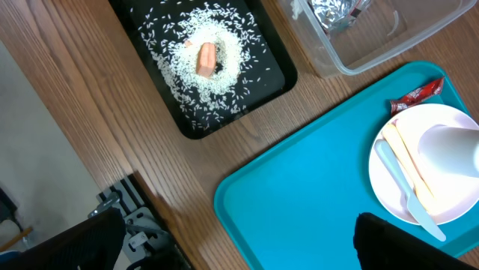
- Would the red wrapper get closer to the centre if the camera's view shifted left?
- no
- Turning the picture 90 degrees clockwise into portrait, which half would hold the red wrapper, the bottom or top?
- bottom
